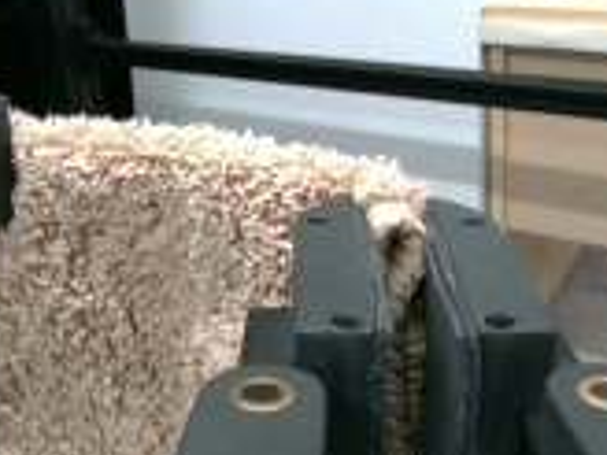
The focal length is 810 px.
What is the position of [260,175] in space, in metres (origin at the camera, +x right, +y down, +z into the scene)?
(-0.007, -0.008, 0.131)

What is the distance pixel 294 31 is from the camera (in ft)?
5.05

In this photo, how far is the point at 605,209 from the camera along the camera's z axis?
1.39 m

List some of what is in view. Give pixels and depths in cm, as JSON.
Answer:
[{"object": "towel", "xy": [149, 308], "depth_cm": 16.4}]

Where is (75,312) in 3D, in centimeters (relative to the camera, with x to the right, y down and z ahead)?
(-4.8, 1.8, 17.2)

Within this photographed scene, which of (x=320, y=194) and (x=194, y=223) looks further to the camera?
(x=194, y=223)

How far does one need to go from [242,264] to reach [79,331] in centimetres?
5.5

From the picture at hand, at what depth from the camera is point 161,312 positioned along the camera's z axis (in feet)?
0.53

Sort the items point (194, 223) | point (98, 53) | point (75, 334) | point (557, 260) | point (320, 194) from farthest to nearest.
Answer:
point (557, 260), point (98, 53), point (75, 334), point (194, 223), point (320, 194)

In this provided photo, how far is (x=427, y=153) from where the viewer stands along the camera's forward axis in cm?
152.9

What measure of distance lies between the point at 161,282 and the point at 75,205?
0.02 metres

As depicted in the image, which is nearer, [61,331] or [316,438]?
[316,438]

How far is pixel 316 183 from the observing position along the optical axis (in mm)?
121

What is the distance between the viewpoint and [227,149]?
0.14 meters

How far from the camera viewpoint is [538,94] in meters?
1.00

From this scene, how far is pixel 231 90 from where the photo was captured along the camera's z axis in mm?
1747

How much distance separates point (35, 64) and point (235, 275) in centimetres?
161.3

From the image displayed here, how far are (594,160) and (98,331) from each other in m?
1.32
